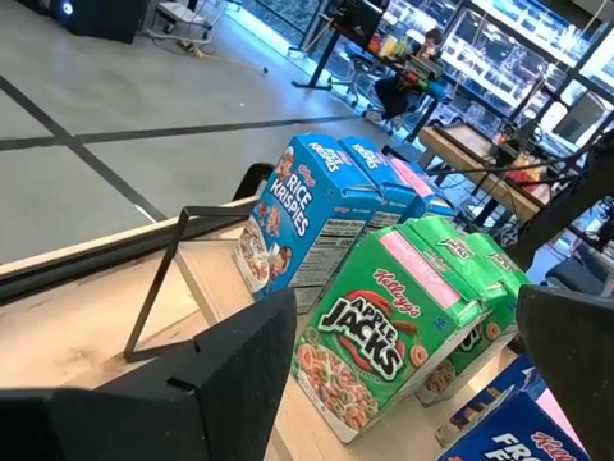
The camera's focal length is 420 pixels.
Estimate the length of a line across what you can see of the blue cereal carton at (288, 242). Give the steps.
Real span ≈ 13.0 cm
Opposite edges: (253, 296), (348, 154)
Apparent span = sqrt((348 - 253)^2 + (296 - 154)^2) = 171 px
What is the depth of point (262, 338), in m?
0.082
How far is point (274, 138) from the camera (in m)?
3.138
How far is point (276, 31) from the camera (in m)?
4.681
